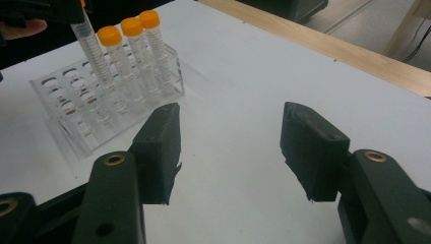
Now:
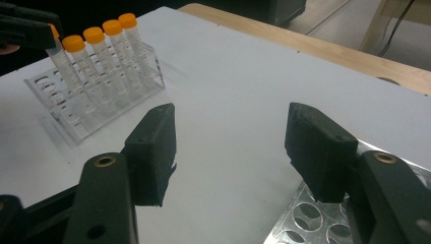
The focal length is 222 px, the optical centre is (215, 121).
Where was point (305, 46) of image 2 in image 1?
[340, 52]
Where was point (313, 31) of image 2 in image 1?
[334, 27]
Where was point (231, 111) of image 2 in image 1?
[259, 127]
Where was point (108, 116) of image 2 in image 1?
[121, 124]
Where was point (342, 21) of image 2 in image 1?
[366, 19]
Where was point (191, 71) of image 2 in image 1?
[214, 76]
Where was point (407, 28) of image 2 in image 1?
out of view
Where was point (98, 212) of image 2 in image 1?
on the gripper
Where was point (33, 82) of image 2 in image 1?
[39, 85]
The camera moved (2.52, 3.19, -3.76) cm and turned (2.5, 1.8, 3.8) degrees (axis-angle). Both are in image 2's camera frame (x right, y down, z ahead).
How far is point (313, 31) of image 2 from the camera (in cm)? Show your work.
Match in image 1: (334, 27)
Lens distortion: small
With the camera's turn undone = (334, 27) rotated by (-2.5, -1.8, -3.8) degrees = (317, 32)
Parallax in x = 317 - 313 = 4 px, too small to triangulate
Depth: about 189.0 cm
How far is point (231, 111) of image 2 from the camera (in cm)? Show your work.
Match in image 1: (259, 127)
Lens distortion: small
With the camera's turn undone = (259, 127) rotated by (-2.5, -1.8, -3.8) degrees = (252, 134)
Parallax in y = 134 - 111 = 23 px
Pixels from centre = 134 - 121 = 13 px
Depth = (focal length * move down - pixels from centre * move ahead) / parallax = (222 * 3.19 - 13 * (-3.76)) / 23 = (708.18 - (-48.88)) / 23 = 757.06 / 23 = 32.9 cm
